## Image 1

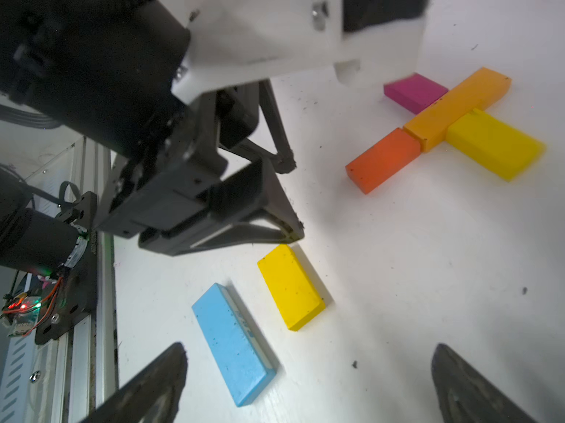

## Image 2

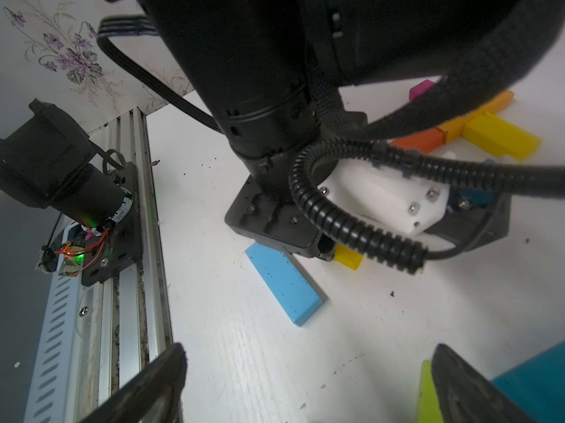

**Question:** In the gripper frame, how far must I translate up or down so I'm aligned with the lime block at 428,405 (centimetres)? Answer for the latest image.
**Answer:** 7.4 cm down

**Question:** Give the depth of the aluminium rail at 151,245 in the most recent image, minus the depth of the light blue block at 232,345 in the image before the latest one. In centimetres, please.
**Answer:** 11.7 cm

